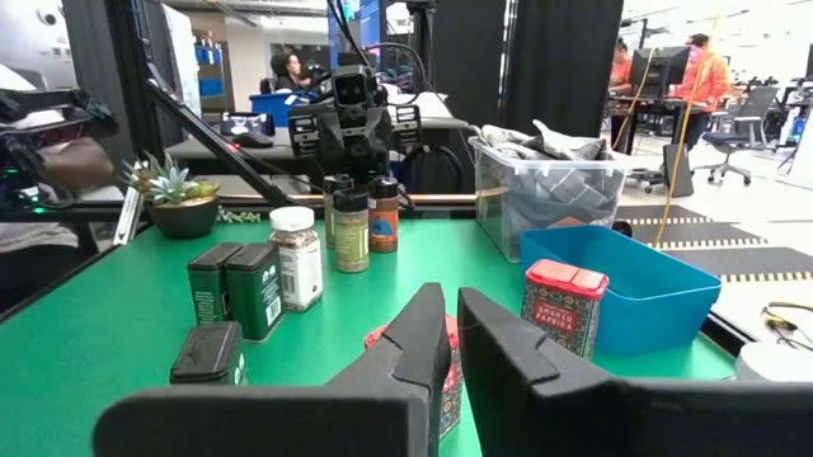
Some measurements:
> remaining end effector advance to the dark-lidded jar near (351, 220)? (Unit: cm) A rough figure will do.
40
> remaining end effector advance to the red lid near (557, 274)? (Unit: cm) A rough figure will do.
24
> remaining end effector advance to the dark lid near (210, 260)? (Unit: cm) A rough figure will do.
25
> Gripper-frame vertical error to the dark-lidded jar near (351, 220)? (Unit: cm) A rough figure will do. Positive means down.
12
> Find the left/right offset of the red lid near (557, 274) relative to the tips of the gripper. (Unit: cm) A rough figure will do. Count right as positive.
12
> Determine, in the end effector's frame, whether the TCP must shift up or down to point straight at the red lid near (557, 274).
down
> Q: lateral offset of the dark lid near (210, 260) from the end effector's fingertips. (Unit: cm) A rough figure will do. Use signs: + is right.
-20
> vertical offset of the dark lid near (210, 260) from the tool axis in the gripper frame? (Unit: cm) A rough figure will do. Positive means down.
10
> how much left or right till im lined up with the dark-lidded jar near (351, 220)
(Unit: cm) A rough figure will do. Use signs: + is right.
-9
